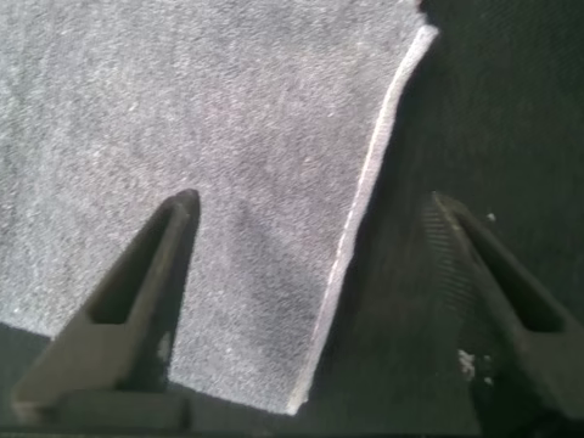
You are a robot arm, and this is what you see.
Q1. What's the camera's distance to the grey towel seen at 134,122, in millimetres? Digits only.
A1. 166

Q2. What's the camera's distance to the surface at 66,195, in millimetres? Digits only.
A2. 171

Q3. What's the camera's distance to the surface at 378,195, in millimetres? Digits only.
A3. 168

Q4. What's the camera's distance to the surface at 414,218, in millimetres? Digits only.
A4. 168

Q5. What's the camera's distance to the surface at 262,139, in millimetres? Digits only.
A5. 165

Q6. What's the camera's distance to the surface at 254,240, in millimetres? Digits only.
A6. 172

